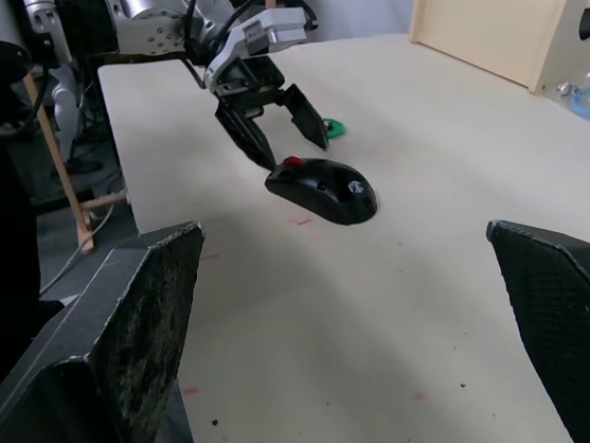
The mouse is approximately 5.2 cm in width.
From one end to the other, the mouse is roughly 9.8 cm.
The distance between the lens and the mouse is 36.4 cm.
